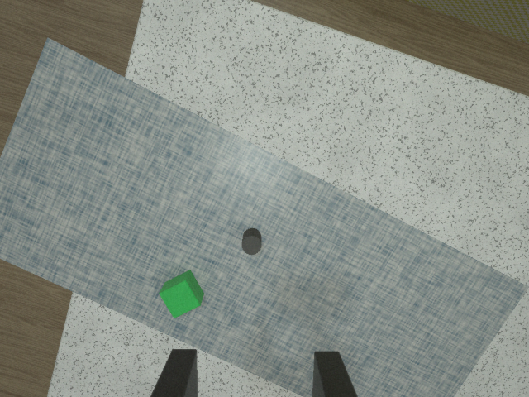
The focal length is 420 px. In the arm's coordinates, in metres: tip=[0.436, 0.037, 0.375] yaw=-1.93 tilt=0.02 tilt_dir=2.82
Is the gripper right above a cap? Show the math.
Cap: pixel (251, 241)
Spot straight below the gripper: (258, 199)
Offset right in the picture ≈ -0.007 m
Offset up in the picture ≈ -0.039 m
Picture right, in the arm's axes = (cos(yaw), sin(yaw)) = (cos(-1.93), sin(-1.93)) = (-0.352, -0.936)
Picture up, in the arm's axes = (-sin(yaw), cos(yaw)) = (0.936, -0.352)
Move = offset right · picture right + offset up · picture up = -0.007 · (-0.352, -0.936) + (-0.039) · (0.936, -0.352) = (-0.034, 0.020) m
Target = tip + move = (0.436, 0.037) + (-0.034, 0.020) = (0.402, 0.057) m
Distance to move = √((-0.034)² + 0.020²) = 0.039 m
Lined up (within 0.02 m)? 0.039 ≥ 0.02, so no
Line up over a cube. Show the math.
Cube: pixel (182, 294)
Spot straight below the gripper: (258, 199)
Offset right in the picture ≈ -0.080 m
Offset up in the picture ≈ -0.097 m
Picture right, in the arm's axes = (cos(yaw), sin(yaw)) = (cos(-1.93), sin(-1.93)) = (-0.352, -0.936)
Picture up, in the arm's axes = (-sin(yaw), cos(yaw)) = (0.936, -0.352)
Move = offset right · picture right + offset up · picture up = -0.080 · (-0.352, -0.936) + (-0.097) · (0.936, -0.352) = (-0.063, 0.109) m
Target = tip + move = (0.436, 0.037) + (-0.063, 0.109) = (0.373, 0.146) m
Distance to move = √((-0.063)² + 0.109²) = 0.126 m
Lined up before moving (within 0.02 m)? 0.126 ≥ 0.02, so no
